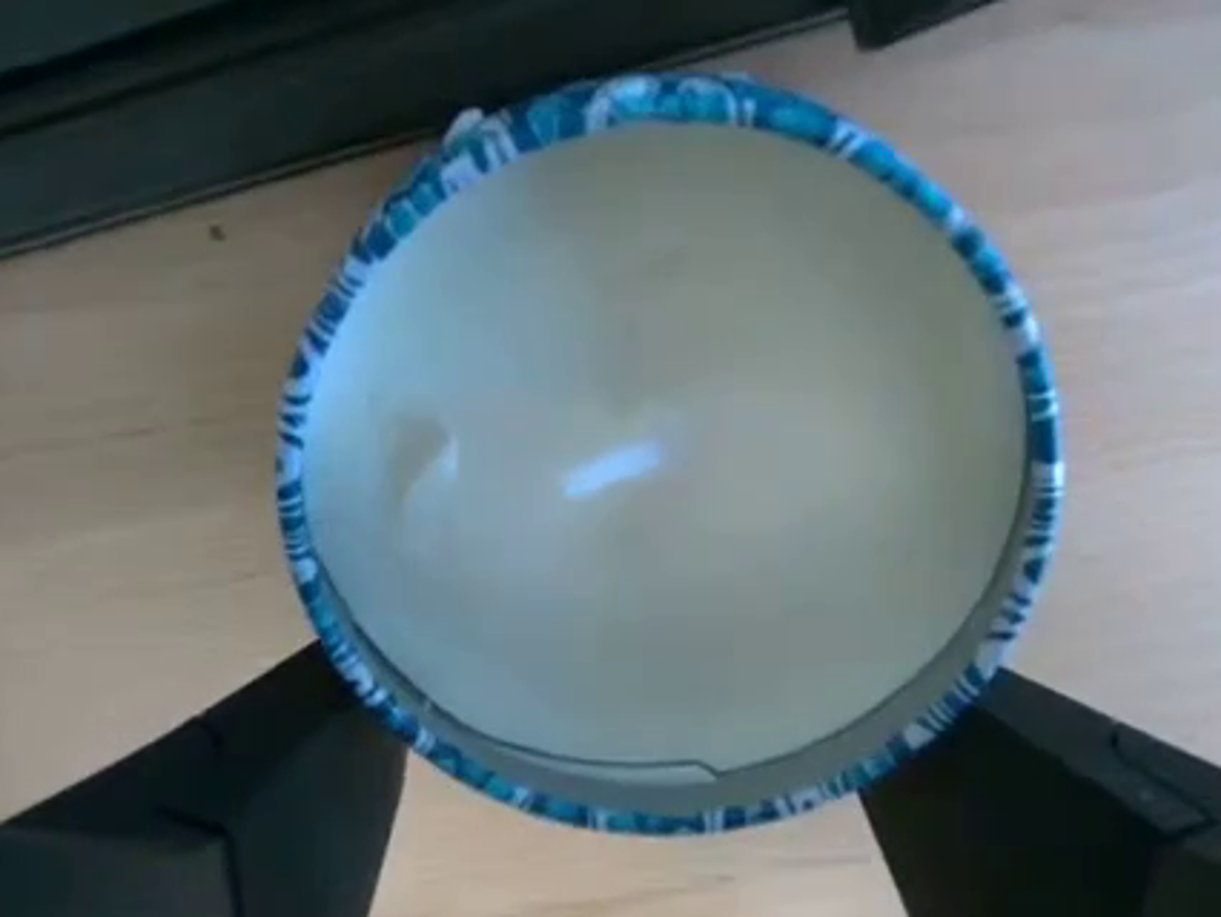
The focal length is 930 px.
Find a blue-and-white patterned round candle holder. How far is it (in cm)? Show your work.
Position in the image: (669, 462)
Edges: (338, 276), (1008, 646)
Span in the image = √((1008 − 338)² + (646 − 276)²) = 765 px
Real span ≈ 5.9 cm
Depth = focal length × real span ÷ span in the image = 930 × 5.9 ÷ 765 = 7.2 cm
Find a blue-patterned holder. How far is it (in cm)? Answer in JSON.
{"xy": [586, 107], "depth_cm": 6.3}
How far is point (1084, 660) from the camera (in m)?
0.11
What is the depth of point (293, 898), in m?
0.07
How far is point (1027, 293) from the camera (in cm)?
9.7
